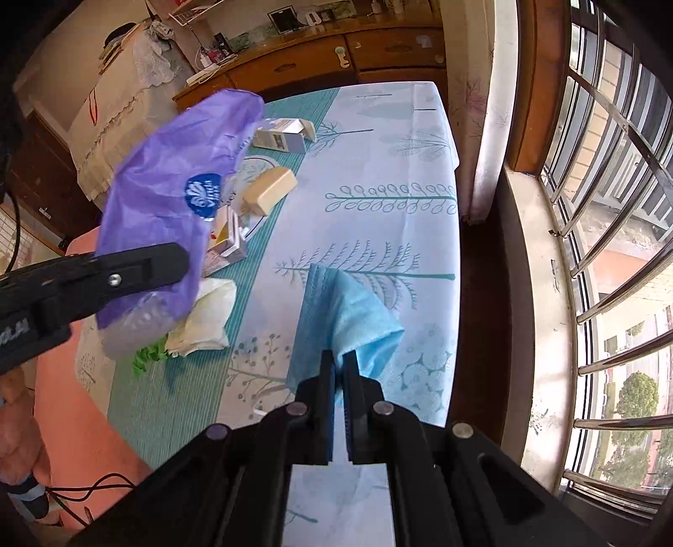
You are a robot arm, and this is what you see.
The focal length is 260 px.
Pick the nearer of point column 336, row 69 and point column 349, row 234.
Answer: point column 349, row 234
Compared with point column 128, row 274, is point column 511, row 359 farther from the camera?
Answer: yes
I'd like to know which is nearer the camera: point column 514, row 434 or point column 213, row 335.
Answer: point column 213, row 335
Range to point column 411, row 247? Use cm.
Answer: 21.3 cm
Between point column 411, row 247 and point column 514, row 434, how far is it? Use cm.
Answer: 57.5 cm
